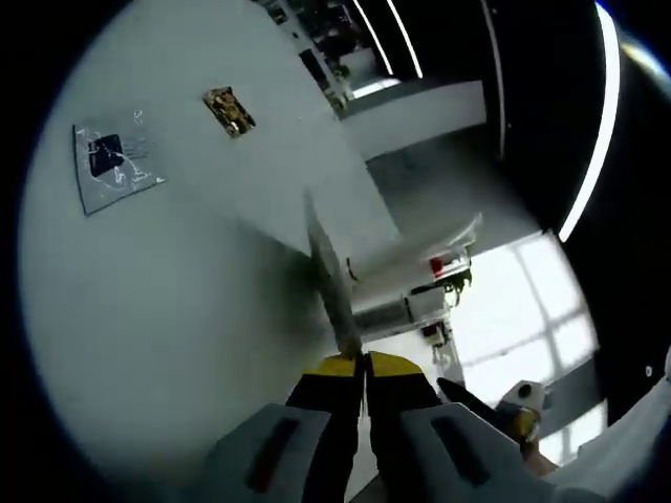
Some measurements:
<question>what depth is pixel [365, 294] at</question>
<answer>The depth is 10.8 inches.</answer>
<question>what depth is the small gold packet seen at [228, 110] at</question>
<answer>The depth is 6.1 inches.</answer>
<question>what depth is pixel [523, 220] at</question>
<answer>The depth is 86.0 inches.</answer>
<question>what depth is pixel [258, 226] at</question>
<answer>The depth is 6.6 inches.</answer>
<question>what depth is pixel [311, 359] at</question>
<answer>The depth is 6.7 inches.</answer>
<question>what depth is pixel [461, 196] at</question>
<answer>The depth is 103.6 inches.</answer>
